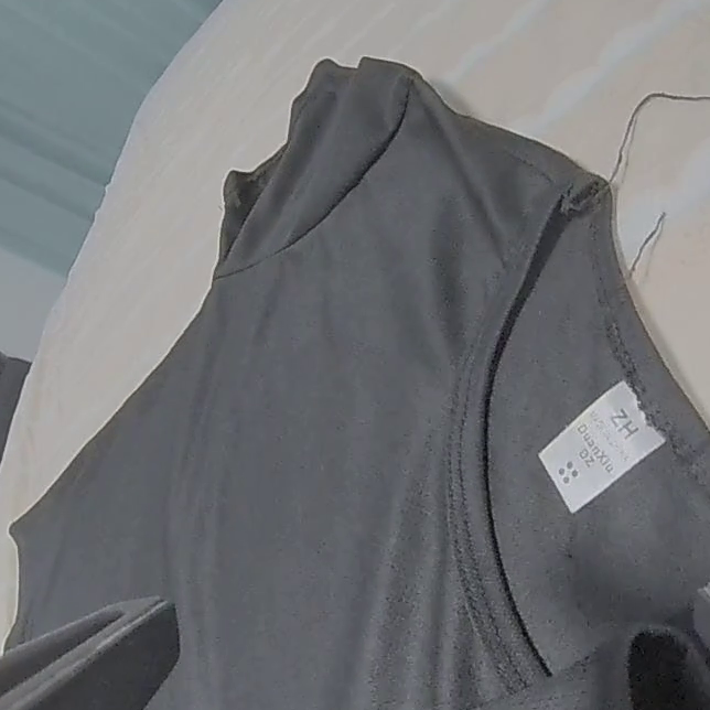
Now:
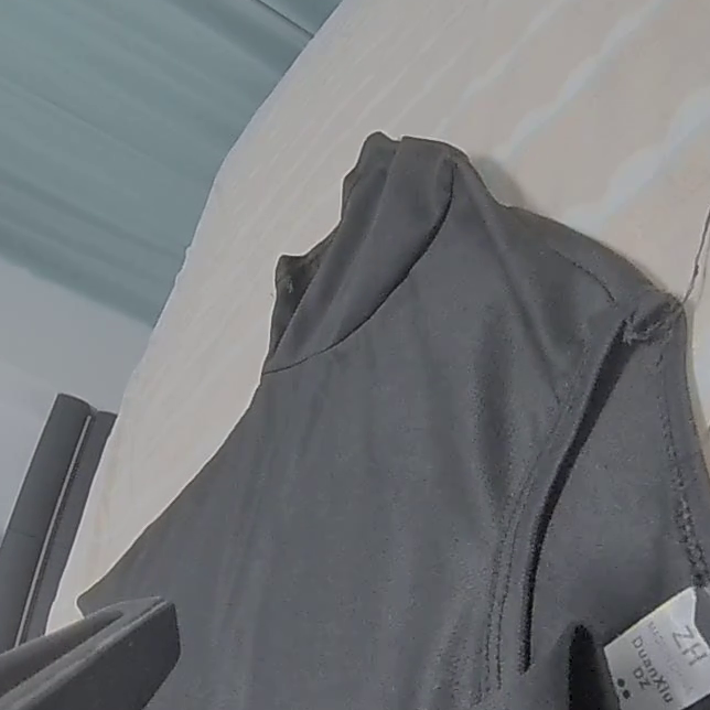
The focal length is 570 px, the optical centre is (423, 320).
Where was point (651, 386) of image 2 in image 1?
[583, 247]
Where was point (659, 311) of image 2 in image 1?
[590, 188]
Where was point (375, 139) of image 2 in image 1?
[324, 66]
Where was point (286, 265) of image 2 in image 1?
[234, 180]
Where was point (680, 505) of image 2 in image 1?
[609, 329]
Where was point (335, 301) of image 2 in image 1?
[287, 208]
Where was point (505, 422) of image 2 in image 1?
[458, 287]
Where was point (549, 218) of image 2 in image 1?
[495, 126]
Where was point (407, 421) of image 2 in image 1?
[366, 298]
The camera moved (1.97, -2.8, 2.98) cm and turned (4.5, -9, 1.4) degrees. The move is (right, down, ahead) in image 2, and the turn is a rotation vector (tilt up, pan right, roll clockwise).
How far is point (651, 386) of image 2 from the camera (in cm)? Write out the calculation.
Same point in image 1: (583, 247)
Lens distortion: too large to triangulate
Estimated depth ≈ 13.7 cm
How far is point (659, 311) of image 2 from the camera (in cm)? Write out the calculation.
Same point in image 1: (590, 188)
Lens distortion: too large to triangulate
Estimated depth ≈ 14.0 cm
